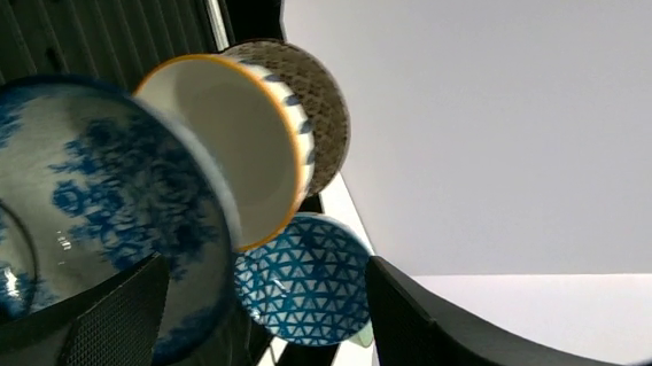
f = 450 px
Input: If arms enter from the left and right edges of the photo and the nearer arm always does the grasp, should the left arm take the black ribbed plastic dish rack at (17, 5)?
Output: yes
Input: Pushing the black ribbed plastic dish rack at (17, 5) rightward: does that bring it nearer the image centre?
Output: yes
